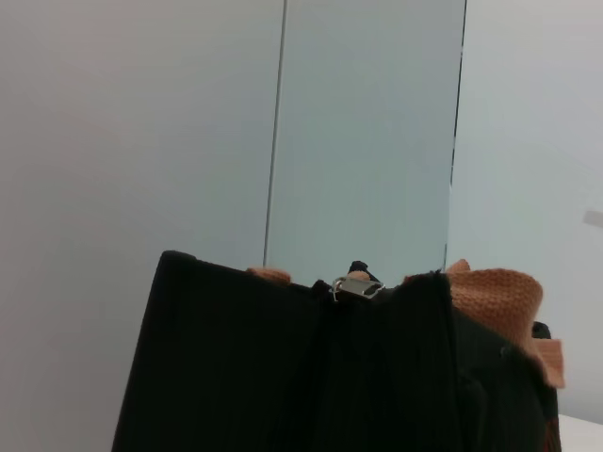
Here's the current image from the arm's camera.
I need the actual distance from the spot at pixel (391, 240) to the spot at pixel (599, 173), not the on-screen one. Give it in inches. The distance separating the spot at pixel (391, 240) and the spot at pixel (599, 173) is roughly 12.0 in.
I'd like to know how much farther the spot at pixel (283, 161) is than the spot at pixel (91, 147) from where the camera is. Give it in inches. The distance from the camera to the spot at pixel (283, 161) exceeds that to the spot at pixel (91, 147) by 6.5 in.
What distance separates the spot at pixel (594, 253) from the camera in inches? Seen from the camera, the spot at pixel (594, 253) lies at a depth of 30.8 in.
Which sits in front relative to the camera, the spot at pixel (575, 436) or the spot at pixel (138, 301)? The nearer to the camera, of the spot at pixel (575, 436) and the spot at pixel (138, 301), is the spot at pixel (138, 301).
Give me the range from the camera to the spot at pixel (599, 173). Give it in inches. Measured from the camera, the spot at pixel (599, 173) is 30.9 in away.
